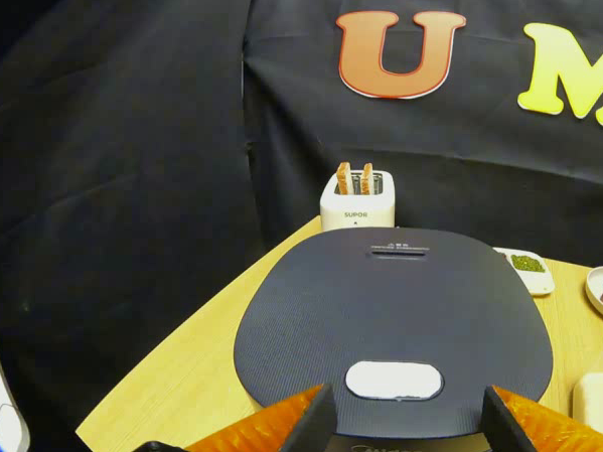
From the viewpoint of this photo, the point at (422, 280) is 0.22 metres away.
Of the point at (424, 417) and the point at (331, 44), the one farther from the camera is the point at (331, 44).
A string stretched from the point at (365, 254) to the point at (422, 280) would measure 0.06 metres.
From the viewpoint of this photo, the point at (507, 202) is 0.63 metres away.
